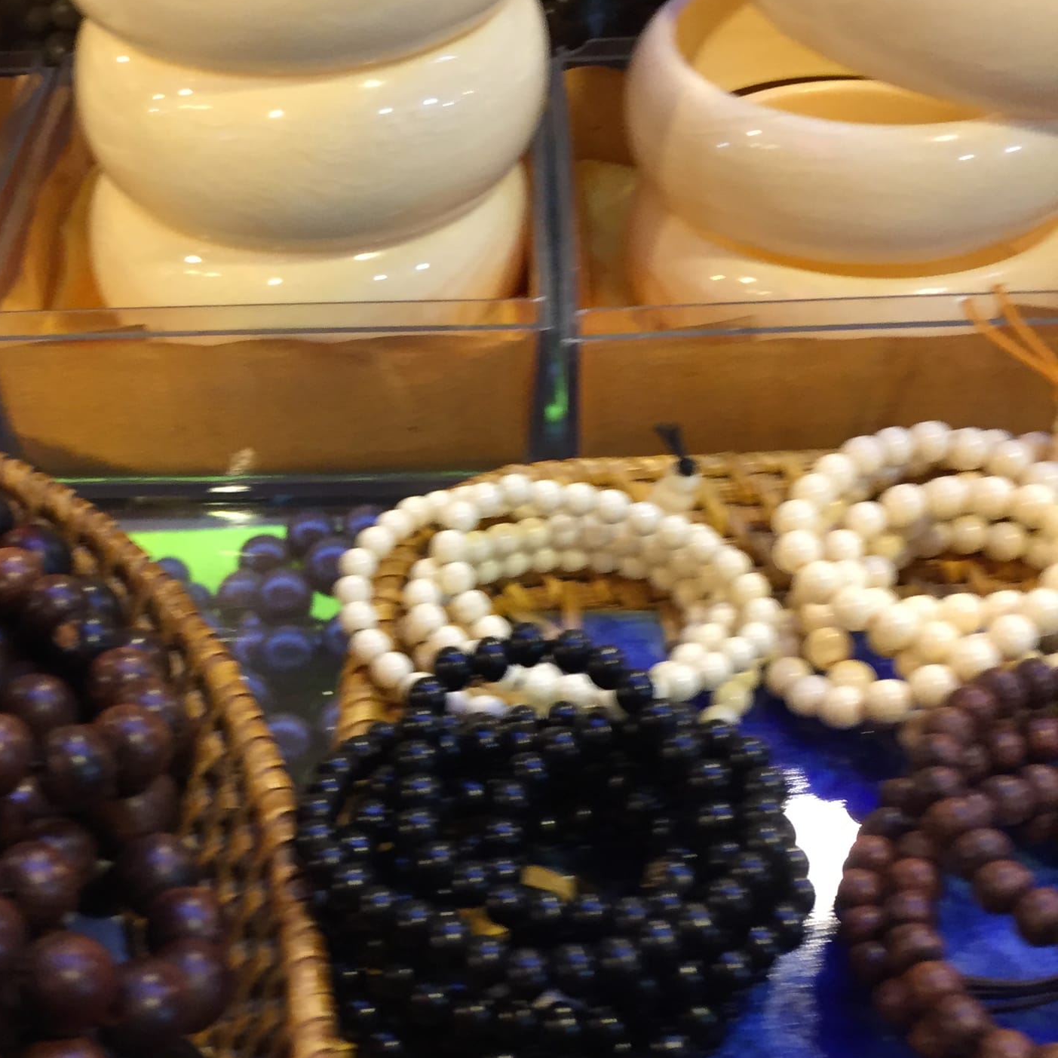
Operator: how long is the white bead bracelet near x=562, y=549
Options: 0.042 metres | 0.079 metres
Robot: 0.079 metres
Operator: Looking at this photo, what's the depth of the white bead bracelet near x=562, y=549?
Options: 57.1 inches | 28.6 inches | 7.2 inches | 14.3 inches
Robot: 14.3 inches
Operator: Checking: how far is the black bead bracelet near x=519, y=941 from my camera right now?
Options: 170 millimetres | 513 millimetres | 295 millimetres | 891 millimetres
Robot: 295 millimetres
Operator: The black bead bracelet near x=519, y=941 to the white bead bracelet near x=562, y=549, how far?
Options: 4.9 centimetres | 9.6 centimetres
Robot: 9.6 centimetres
